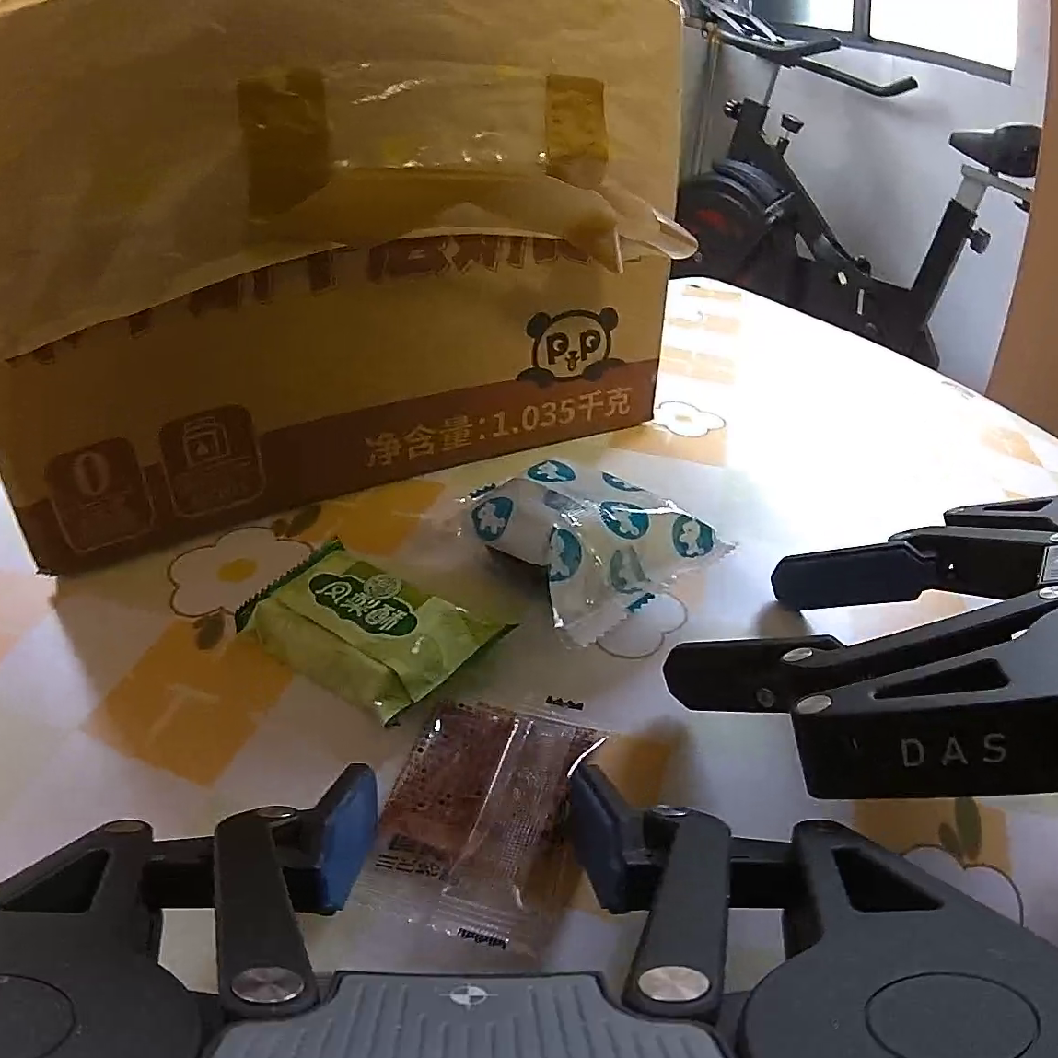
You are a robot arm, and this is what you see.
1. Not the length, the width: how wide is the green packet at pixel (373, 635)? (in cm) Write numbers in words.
four centimetres
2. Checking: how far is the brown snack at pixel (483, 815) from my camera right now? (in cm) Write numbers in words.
sixteen centimetres
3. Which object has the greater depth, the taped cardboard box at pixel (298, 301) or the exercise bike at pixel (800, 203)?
the exercise bike
